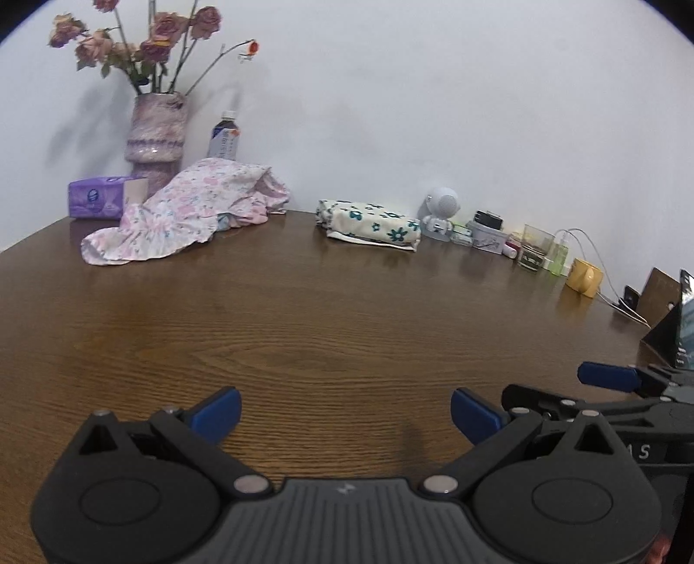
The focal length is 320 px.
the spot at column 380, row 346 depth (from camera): 26.2cm.
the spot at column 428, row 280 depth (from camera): 44.4cm.
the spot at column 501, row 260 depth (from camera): 73.0cm.
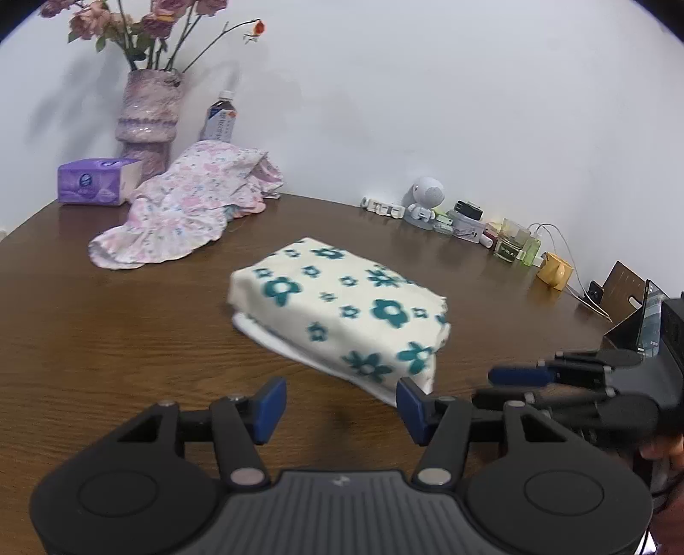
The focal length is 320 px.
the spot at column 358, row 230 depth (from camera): 59.4cm.
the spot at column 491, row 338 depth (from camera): 37.6cm.
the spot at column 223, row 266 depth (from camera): 34.2cm.
